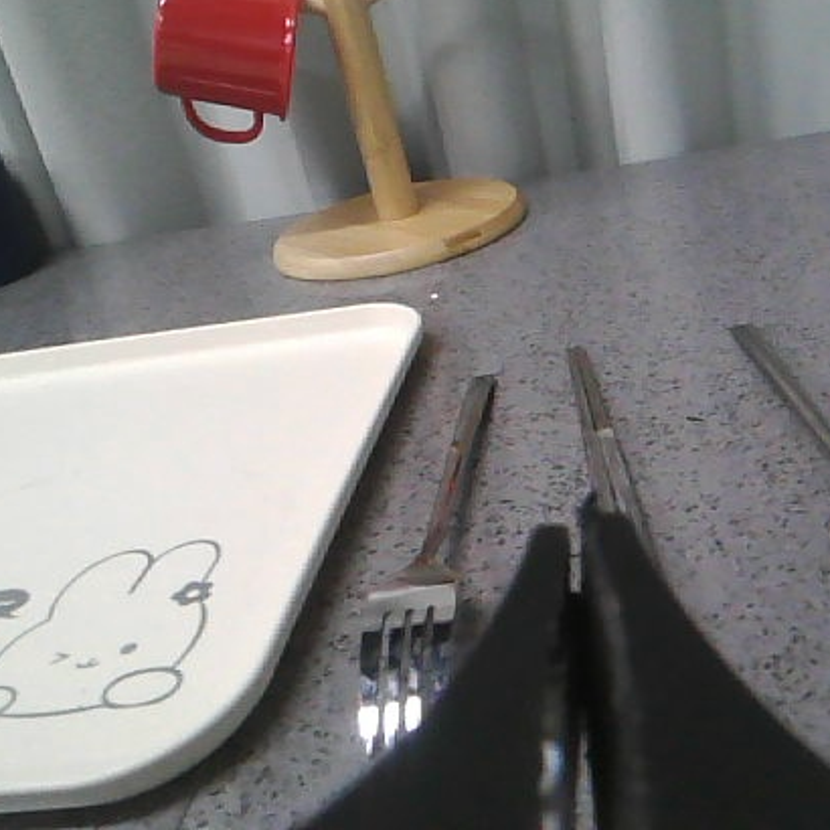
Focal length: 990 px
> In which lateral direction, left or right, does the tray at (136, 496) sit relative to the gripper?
Horizontally, the tray at (136, 496) is offset from the gripper to the left.
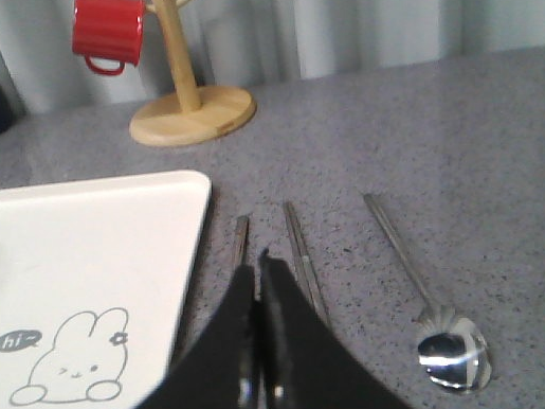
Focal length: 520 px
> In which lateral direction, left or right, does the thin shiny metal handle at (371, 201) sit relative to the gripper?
Horizontally, the thin shiny metal handle at (371, 201) is offset from the gripper to the right.
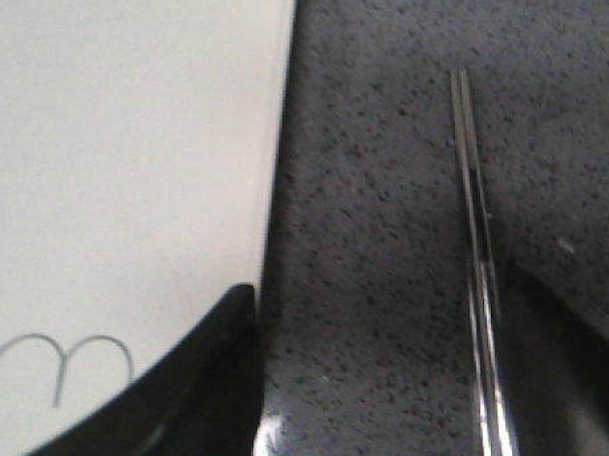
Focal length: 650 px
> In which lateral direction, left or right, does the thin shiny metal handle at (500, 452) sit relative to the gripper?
Horizontally, the thin shiny metal handle at (500, 452) is offset from the gripper to the right.
